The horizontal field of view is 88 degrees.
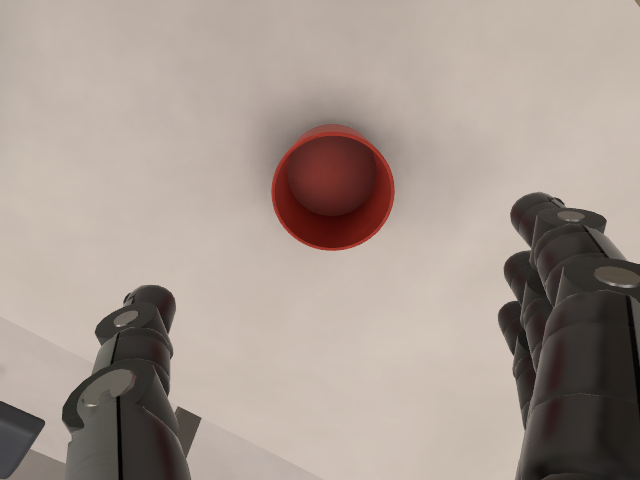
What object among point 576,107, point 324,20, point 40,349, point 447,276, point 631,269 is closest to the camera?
point 631,269

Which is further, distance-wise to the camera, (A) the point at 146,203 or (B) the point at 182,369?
(B) the point at 182,369

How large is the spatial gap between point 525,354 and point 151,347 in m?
0.122

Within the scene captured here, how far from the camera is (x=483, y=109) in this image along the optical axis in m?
0.286

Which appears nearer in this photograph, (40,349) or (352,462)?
(352,462)

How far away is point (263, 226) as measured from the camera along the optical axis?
0.336 m

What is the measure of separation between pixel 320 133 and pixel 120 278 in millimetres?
285

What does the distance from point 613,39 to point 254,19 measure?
0.931ft

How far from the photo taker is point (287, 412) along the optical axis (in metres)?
0.450

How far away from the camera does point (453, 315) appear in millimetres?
377

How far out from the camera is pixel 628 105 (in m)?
0.282

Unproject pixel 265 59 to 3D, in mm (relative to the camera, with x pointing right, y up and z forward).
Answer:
(-45, 149, 274)

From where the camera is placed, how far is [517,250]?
0.341 metres

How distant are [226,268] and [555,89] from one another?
1.134 ft

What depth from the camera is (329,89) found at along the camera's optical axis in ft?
0.925

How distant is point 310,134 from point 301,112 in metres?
0.064

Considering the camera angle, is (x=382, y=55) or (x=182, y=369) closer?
(x=382, y=55)

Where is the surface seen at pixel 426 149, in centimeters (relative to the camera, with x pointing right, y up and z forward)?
(9.6, 8.2, 30.1)

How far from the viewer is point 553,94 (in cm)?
28.0

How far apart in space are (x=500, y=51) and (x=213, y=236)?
0.998ft

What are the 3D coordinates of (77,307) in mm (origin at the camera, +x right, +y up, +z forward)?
(-280, -78, 384)

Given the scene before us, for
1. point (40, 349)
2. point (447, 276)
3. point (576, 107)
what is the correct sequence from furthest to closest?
point (40, 349) → point (447, 276) → point (576, 107)

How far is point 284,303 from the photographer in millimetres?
375
